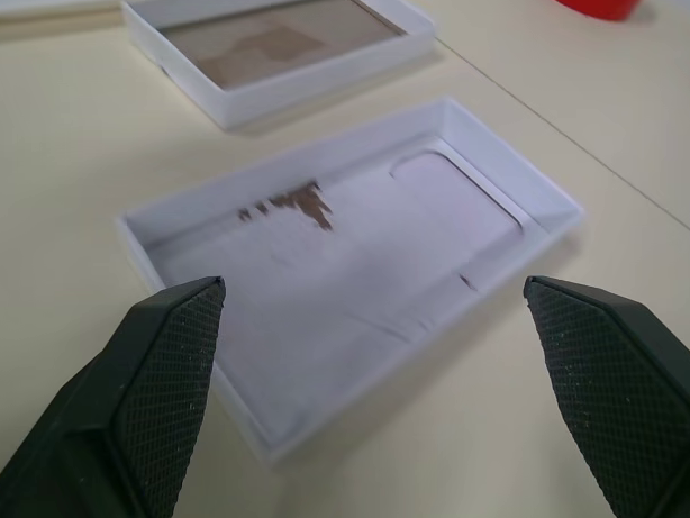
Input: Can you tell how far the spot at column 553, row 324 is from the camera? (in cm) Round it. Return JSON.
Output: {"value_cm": 9}
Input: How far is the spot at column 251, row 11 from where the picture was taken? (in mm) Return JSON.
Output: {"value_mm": 316}
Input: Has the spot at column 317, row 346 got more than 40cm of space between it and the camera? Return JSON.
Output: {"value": false}
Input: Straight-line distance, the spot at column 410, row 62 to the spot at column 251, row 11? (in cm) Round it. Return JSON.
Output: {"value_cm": 12}
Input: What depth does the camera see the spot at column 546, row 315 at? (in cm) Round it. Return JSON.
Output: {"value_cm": 10}
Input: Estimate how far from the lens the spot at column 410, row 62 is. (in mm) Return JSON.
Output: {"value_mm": 339}
